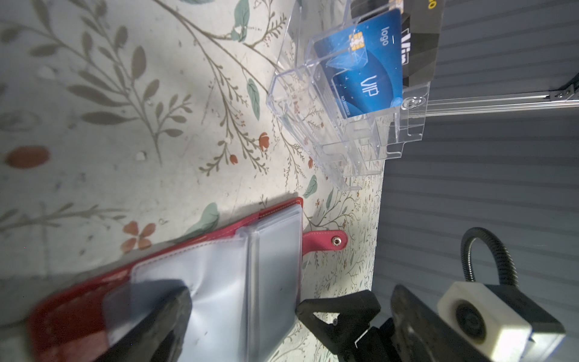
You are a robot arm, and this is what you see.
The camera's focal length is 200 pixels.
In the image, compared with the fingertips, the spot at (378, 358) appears lower.
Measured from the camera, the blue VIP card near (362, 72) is 0.16m away.
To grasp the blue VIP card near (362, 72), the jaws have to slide right.
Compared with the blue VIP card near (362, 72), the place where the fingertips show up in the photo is lower.
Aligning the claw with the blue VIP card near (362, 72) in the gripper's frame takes 0.06m right and 0.09m up.
